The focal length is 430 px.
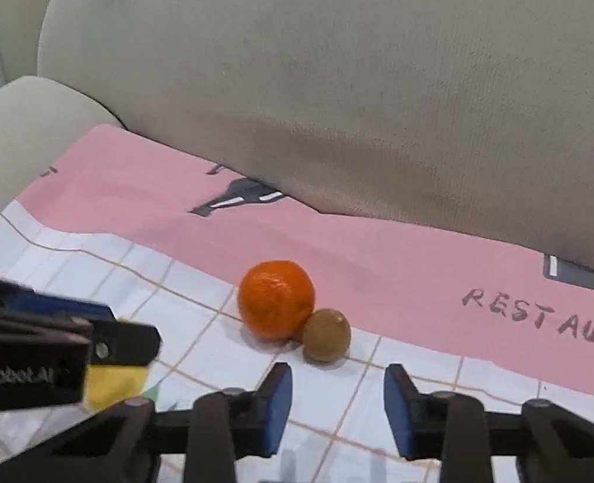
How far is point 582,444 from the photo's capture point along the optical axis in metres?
0.063

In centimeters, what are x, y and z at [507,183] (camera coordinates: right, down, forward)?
(15.2, -4.4, 29.2)

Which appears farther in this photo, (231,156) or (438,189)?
(231,156)

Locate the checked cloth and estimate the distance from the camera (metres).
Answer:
[504, 385], 0.211 metres

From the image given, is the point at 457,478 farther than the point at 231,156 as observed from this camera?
No

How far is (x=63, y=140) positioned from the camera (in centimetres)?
43.5

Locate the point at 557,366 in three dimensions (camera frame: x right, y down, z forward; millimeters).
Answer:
(150, 71, 216)

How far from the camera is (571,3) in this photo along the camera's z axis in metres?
0.233

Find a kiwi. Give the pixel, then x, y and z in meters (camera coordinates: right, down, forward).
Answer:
(326,335), at (0.016, 0.050, 0.231)

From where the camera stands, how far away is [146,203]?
358 millimetres

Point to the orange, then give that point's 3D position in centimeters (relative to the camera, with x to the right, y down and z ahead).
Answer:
[275,299], at (-1.1, 3.1, 23.3)

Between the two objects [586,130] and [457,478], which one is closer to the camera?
[457,478]

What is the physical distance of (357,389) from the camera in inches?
8.72

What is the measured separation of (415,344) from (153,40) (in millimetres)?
383

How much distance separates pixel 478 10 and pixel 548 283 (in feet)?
0.658

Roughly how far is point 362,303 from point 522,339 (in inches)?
3.99

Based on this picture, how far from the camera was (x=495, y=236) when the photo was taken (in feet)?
1.014

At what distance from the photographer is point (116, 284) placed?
0.941ft

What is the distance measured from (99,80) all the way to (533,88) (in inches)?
18.02

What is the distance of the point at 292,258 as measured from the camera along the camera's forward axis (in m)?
0.296
